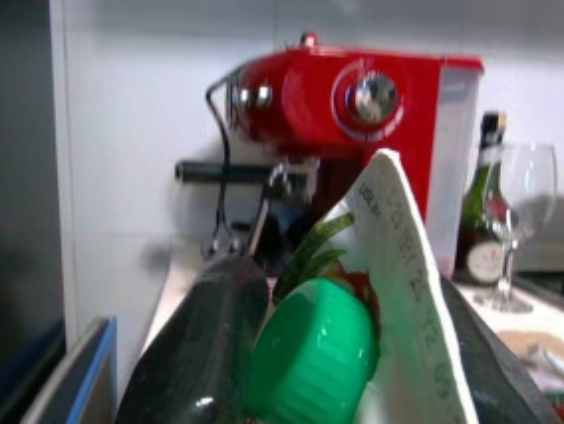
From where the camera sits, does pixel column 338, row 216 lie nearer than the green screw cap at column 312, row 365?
No

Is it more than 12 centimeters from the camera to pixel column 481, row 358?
No

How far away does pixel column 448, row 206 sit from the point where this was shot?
Depth: 46.8 centimeters.

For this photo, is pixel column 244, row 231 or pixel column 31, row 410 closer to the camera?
Pixel column 31, row 410 is closer.

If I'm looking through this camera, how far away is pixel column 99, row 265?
The depth is 61.0 centimeters.

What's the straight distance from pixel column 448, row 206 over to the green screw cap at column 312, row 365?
Straight line: 43.2 centimeters.

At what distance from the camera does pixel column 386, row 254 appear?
Maybe 8.2 centimeters.

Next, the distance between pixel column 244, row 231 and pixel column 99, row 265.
Around 21.3 centimeters.

